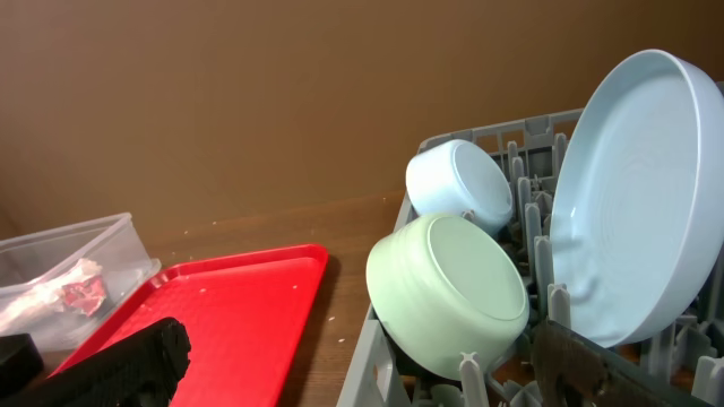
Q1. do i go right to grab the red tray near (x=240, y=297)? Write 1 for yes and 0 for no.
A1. 0

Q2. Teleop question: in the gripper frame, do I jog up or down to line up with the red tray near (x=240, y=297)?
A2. down

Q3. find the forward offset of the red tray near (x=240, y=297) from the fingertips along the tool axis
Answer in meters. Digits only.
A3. 0.302

